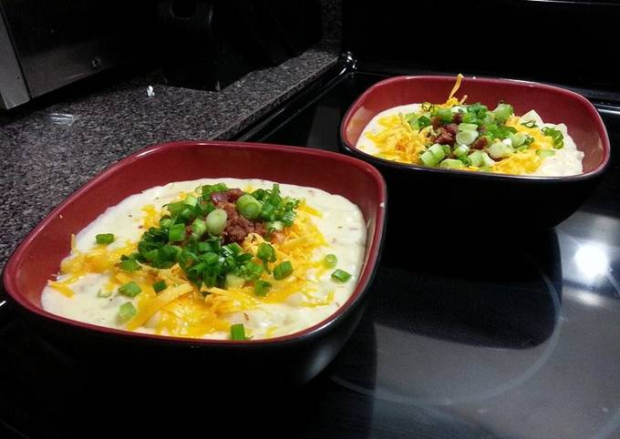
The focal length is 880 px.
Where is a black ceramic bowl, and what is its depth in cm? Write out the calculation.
Location: (482, 188)
Edge pixels: (342, 148), (604, 168)
Span in pixels = √((604 - 342)² + (168 - 148)²) = 263 px
Actual span ≈ 15.0 cm
Depth = focal length · actual span / span in pixels = 880 · 15.0 / 263 = 50.2 cm
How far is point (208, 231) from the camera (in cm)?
46.2
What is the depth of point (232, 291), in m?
0.433
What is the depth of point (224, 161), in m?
0.533
